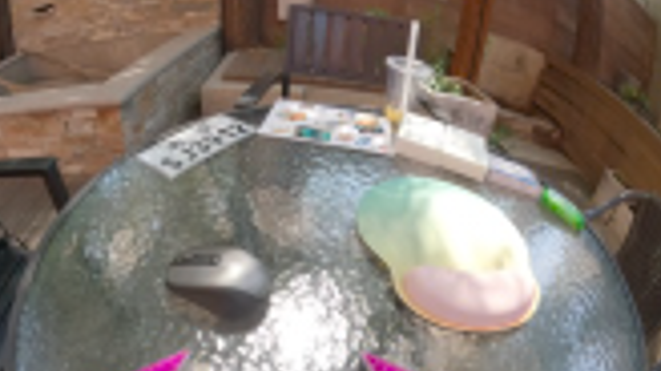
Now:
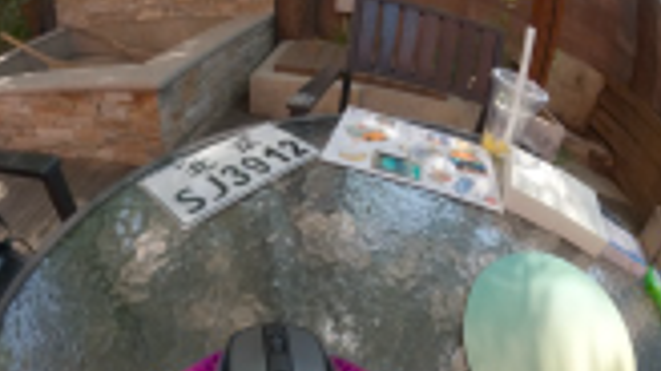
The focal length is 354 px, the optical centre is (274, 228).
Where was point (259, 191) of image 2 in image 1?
[217, 156]
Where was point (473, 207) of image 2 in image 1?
[371, 155]
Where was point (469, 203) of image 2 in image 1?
[367, 152]
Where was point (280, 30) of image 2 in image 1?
[226, 41]
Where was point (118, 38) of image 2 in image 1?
[74, 60]
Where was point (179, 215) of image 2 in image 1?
[167, 173]
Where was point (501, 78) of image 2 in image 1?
[393, 63]
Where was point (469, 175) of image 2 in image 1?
[369, 135]
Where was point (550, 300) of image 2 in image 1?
[429, 203]
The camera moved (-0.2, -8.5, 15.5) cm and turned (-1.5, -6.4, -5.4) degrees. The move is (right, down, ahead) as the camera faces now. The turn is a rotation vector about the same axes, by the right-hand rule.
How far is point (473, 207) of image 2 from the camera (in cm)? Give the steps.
Match in image 1: (371, 155)
Lens distortion: too large to triangulate
Estimated depth ≈ 32.5 cm
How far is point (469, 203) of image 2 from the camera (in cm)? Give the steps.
Match in image 1: (367, 152)
Lens distortion: too large to triangulate
Estimated depth ≈ 33.0 cm
